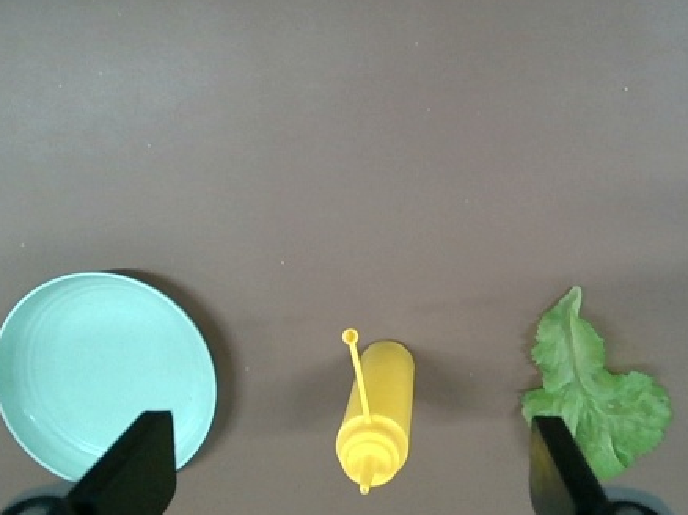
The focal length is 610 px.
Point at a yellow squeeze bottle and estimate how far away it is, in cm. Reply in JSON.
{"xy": [371, 445], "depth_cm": 38.2}
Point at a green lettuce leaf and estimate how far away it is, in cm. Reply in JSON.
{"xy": [619, 413], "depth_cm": 51.4}
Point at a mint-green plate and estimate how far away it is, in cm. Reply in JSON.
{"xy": [96, 350], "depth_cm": 53.7}
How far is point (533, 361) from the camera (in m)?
0.523
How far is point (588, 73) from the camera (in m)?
0.485
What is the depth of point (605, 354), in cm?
51.9
